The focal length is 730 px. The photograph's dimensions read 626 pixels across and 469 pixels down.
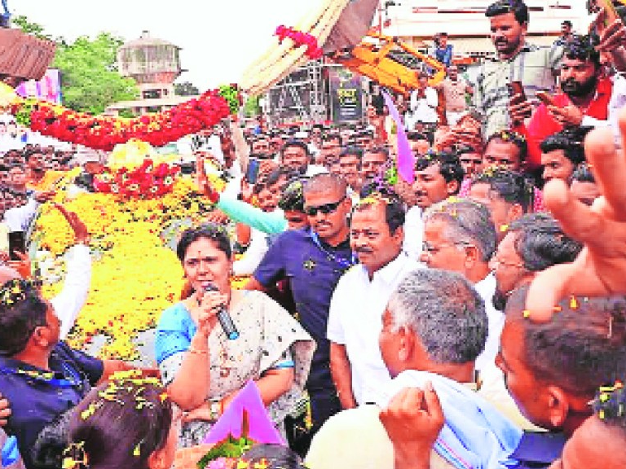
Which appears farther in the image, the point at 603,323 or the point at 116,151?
the point at 116,151

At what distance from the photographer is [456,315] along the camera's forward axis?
201 centimetres

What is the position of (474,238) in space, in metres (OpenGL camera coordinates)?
(0.66, -0.01, -3.00)

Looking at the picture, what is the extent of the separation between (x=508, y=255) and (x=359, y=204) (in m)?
0.86

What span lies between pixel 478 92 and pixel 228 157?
488 cm

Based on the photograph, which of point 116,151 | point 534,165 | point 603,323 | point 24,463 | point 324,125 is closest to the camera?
point 603,323

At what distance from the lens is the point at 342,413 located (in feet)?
6.52

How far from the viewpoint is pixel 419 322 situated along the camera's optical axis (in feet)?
6.60

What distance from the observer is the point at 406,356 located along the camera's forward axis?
6.62 ft

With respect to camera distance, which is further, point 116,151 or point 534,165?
point 116,151

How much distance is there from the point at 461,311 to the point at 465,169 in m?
3.44

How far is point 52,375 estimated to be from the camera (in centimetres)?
270

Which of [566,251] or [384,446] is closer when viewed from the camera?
[384,446]

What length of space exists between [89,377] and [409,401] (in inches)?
71.0

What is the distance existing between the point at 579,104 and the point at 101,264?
4619 mm

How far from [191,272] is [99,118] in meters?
6.27

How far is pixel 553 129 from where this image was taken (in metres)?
4.68

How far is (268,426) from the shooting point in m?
2.13

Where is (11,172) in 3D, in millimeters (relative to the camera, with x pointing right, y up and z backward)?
(-3756, 776, -9043)

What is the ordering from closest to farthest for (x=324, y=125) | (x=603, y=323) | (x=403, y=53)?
1. (x=603, y=323)
2. (x=403, y=53)
3. (x=324, y=125)

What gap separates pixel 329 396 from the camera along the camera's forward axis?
3579 mm

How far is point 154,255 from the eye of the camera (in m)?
7.25

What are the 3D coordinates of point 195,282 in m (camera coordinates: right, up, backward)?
(-0.49, -0.20, -3.06)
